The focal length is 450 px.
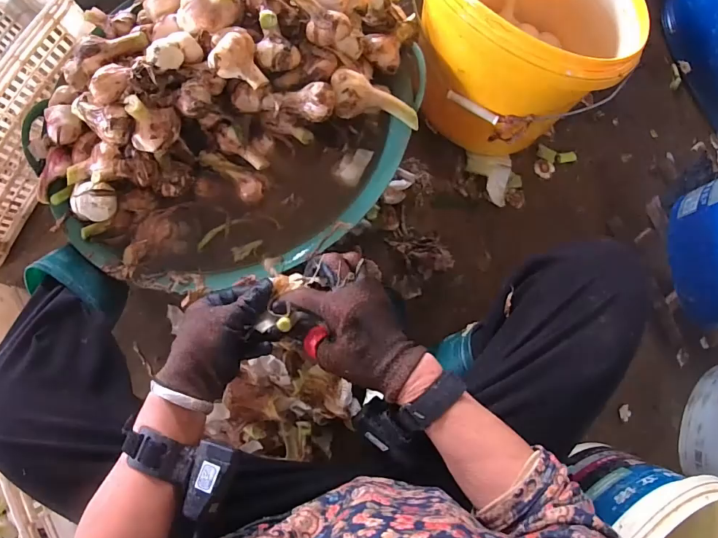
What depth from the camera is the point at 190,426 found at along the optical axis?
0.34 m

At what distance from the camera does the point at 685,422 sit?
0.70 meters

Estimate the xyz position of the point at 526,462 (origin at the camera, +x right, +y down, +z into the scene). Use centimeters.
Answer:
(14.7, 15.5, 33.5)

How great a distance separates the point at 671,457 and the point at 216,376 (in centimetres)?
90.7

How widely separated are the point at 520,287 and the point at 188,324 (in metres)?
0.33

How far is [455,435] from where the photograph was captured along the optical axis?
358mm

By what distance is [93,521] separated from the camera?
0.883ft

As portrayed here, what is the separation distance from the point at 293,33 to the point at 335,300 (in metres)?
0.36

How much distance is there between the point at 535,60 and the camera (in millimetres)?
433

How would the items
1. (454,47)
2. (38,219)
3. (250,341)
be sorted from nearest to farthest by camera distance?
(250,341), (454,47), (38,219)

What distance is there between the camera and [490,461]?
0.34 meters

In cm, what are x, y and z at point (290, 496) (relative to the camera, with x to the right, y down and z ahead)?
(-6.1, 21.7, 38.9)

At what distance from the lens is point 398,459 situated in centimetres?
38.4

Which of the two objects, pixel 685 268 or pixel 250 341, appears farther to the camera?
pixel 685 268

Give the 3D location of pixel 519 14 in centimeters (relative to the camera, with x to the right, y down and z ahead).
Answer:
(29.2, -43.9, 65.0)

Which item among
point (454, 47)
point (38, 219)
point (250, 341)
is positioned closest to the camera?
point (250, 341)

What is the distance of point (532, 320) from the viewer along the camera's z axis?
0.42m

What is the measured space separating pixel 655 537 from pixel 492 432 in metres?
0.26

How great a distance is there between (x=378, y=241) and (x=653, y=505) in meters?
0.58

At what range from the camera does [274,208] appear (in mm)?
589

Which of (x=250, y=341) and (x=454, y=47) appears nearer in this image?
(x=250, y=341)

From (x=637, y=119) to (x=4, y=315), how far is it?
4.078 ft
